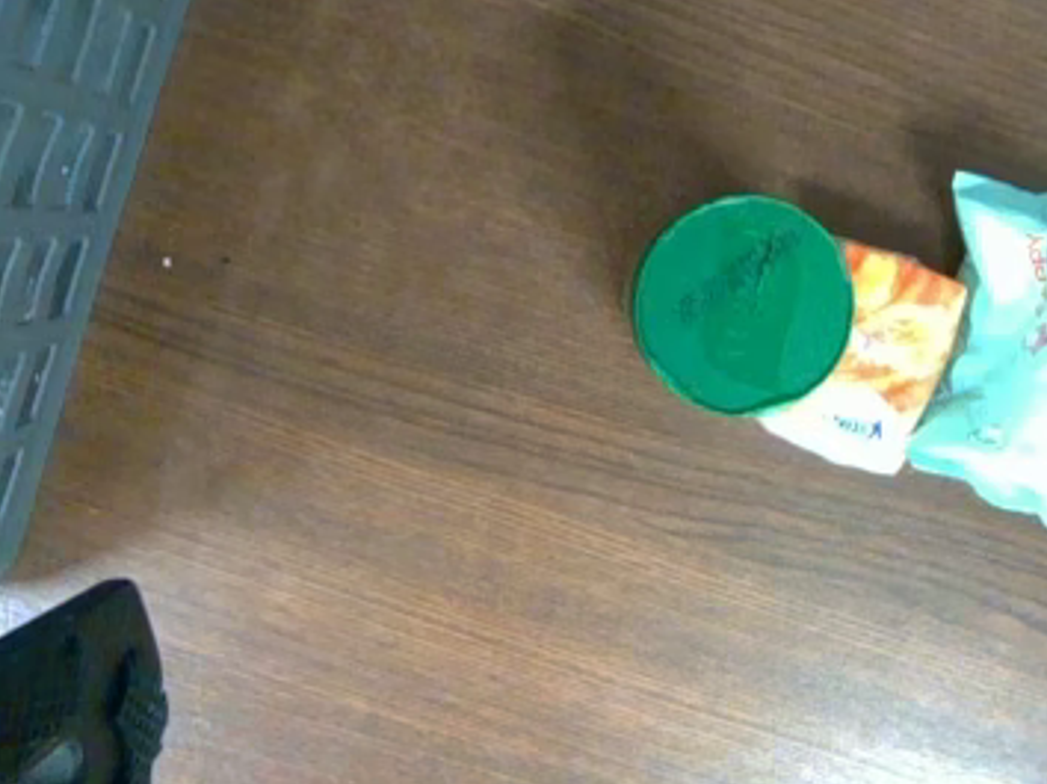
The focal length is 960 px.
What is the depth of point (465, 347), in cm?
36.4
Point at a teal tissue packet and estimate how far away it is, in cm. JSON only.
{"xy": [1033, 350], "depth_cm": 34.0}
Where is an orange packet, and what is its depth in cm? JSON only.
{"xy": [885, 350], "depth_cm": 33.6}
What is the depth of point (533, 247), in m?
0.364
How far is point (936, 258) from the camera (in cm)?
37.1
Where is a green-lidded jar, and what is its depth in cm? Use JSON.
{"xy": [743, 303], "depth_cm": 28.5}
